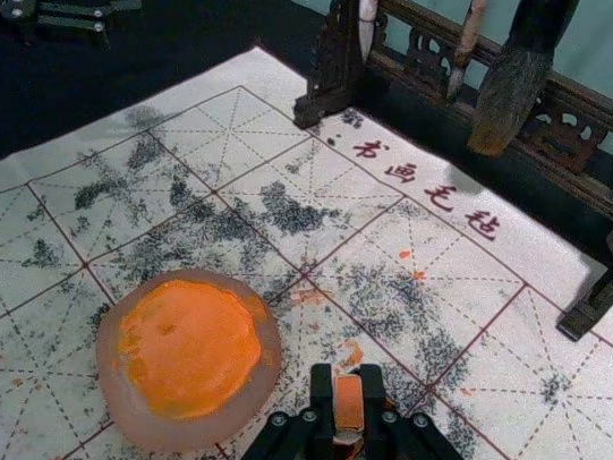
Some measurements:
**Question:** Could you work out the distance between the surface at (x=19, y=286) and the dish seen at (x=188, y=359)? Tell me briefly.
**Answer:** The distance is about 13.1 cm.

**Question:** Estimate depth: the block seen at (x=349, y=402). Tell me briefly.
**Answer:** About 14.4 cm.

**Question:** Which is closer: the surface at (x=320, y=101), the dish seen at (x=188, y=359)? Tell me briefly.
**Answer:** The dish seen at (x=188, y=359) is closer.

**Question:** Please estimate how far the block seen at (x=349, y=402) lies from the surface at (x=274, y=146). Tell me briefly.
**Answer:** Approximately 25.4 cm.

